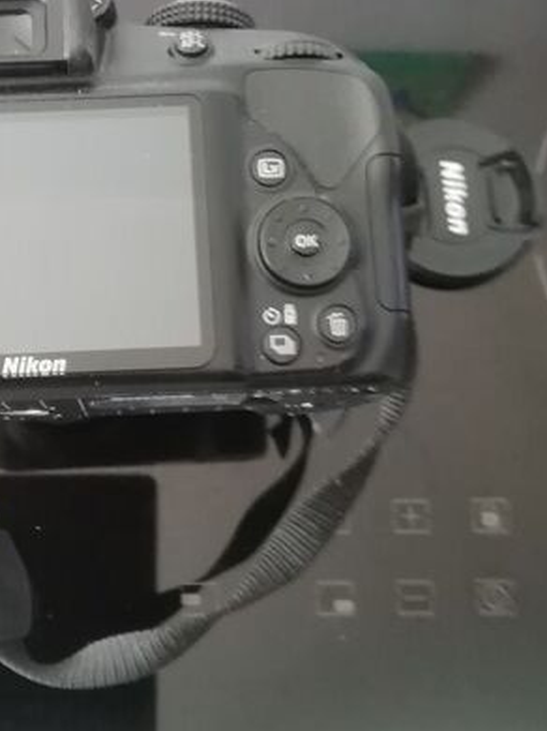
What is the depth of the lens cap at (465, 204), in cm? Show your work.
Opposite edges: (458, 120), (458, 289)
Actual size ≈ 5.3 cm
Apparent size = 289 − 120 = 169 px
Focal length ≈ 970 px
Depth = focal length × actual size / apparent size = 970 × 5.3 / 169 = 30.4 cm
